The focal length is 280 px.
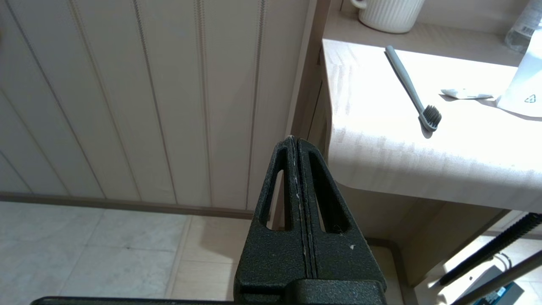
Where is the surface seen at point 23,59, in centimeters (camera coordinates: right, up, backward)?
(-57.0, 22.5, -63.9)

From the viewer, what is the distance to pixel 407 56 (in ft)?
1.175

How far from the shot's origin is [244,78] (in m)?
0.644

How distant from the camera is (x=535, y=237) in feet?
3.656

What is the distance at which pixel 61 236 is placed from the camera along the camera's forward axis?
102.6 cm

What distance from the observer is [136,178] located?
3.171 ft

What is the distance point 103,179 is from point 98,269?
1.028 ft

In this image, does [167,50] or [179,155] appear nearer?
[167,50]

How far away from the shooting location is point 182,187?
99.0 centimetres

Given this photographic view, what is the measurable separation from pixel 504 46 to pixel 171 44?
60.0cm

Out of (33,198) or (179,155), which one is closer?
(179,155)

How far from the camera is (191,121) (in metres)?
0.755

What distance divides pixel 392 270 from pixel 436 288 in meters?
0.156

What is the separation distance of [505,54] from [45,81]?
0.942 m

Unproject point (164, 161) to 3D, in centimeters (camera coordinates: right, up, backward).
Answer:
(-34.0, -1.6, -89.3)

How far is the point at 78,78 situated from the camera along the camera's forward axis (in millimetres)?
671

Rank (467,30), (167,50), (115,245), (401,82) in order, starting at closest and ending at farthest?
(401,82) < (467,30) < (167,50) < (115,245)

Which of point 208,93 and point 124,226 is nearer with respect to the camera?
point 208,93

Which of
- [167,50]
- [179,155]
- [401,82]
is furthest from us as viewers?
[179,155]

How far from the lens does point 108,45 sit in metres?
0.600

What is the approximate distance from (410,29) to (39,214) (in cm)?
136.3

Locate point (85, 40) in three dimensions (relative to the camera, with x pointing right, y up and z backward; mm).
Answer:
(-397, 252, -594)

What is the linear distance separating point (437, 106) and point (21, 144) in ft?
3.650
